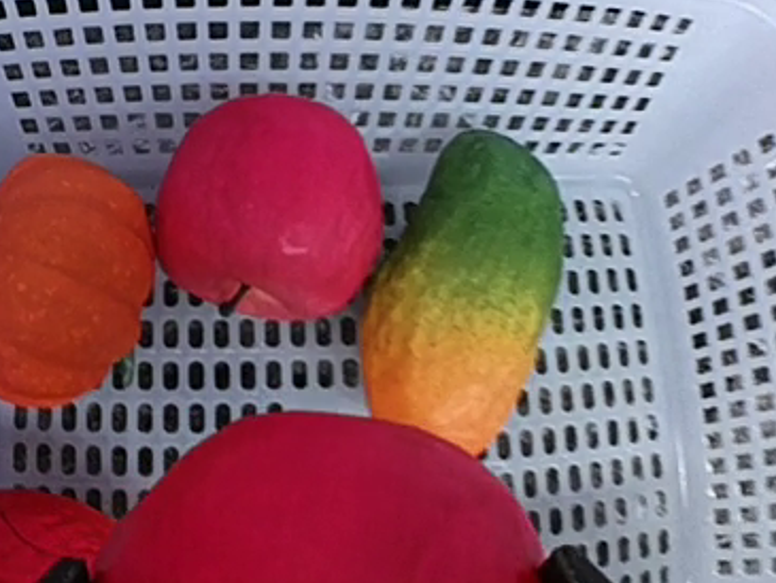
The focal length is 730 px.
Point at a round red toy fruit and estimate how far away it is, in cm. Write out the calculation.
Location: (271, 198)
Endpoints: (159, 190), (380, 221)
Size in the image = √((380 - 159)² + (221 - 190)²) = 223 px
Real size ≈ 7.1 cm
Depth = focal length × real size / size in the image = 730 × 7.1 / 223 = 23.2 cm
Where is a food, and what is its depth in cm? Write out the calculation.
Location: (464, 290)
Endpoints: (391, 257), (548, 318)
Size in the image = √((548 - 391)² + (318 - 257)²) = 168 px
Real size ≈ 5.6 cm
Depth = focal length × real size / size in the image = 730 × 5.6 / 168 = 24.3 cm
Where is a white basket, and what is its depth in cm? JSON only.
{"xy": [719, 428], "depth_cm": 24.5}
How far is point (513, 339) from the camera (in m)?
0.222
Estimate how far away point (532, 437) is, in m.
0.262
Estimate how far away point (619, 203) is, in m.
0.305
